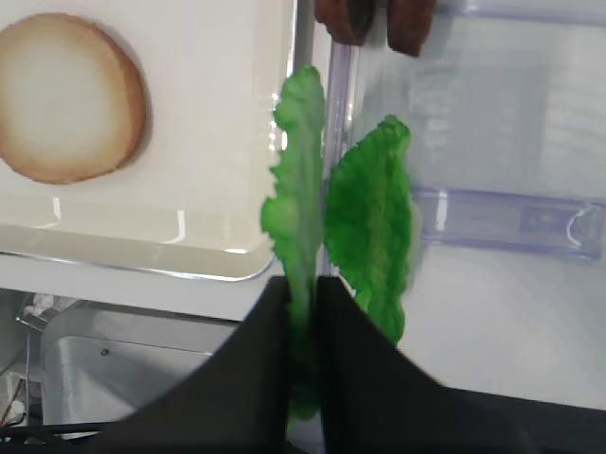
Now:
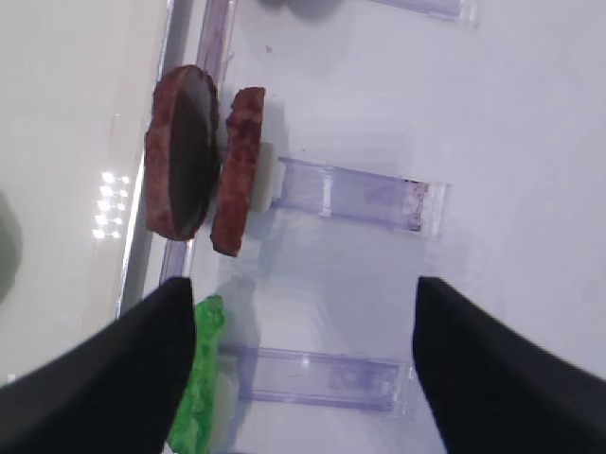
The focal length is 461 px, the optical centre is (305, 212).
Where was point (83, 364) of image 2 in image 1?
on the gripper
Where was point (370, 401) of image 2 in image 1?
[570, 246]
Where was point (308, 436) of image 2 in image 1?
[494, 281]
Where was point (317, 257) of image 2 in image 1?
[509, 81]
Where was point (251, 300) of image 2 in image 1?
[429, 135]
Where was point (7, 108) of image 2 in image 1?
out of view
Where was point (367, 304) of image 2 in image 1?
[571, 134]
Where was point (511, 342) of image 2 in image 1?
on the gripper
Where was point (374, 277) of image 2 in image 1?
[582, 101]
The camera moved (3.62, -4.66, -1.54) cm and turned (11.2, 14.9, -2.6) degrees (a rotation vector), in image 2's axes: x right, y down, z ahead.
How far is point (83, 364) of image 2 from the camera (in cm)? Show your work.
Same point in image 1: it moves with the camera, so can't triangulate
Estimated depth ≈ 7.7 cm
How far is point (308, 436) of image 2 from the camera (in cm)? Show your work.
Same point in image 1: (494, 281)
Lens distortion: small
Without the rotation = (494, 281) rotated by (-11.2, -14.9, 2.6) degrees = (365, 375)
Shift in y = 375 − 436 = -61 px
Pixels from centre = 375 − 212 = 163 px
Depth = (focal length × move down − pixels from centre × move ahead) ÷ shift = (461 × (-4.66) − 163 × (-1.54)) ÷ (-61) = (-2148.26 − (-251.02)) ÷ (-61) = -1897.24 ÷ (-61) = 31.1 cm
